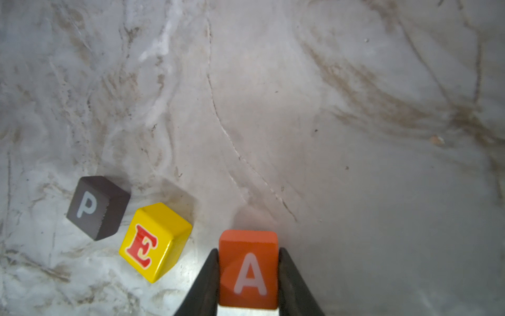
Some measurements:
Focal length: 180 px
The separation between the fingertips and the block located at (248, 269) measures 0.4 inches.
